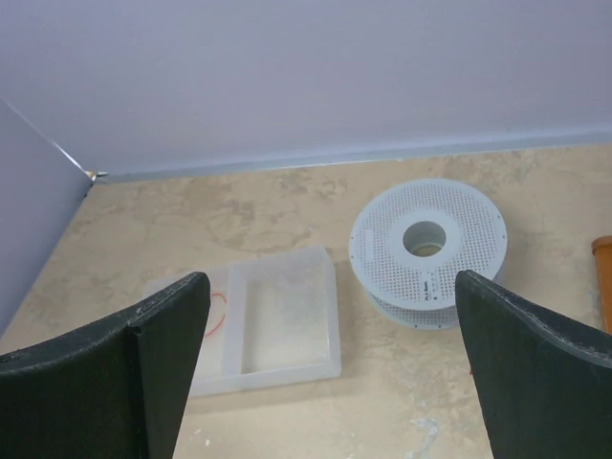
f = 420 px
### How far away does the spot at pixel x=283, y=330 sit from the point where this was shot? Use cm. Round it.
I'd estimate 59 cm.

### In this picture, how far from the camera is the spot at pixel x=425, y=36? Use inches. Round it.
Roughly 22 in.

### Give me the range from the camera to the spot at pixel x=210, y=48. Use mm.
It's about 647 mm away.

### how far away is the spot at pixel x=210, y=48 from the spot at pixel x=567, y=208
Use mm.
The distance is about 572 mm.

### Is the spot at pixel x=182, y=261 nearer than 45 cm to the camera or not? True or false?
false

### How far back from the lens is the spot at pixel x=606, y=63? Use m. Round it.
Looks like 0.53 m.

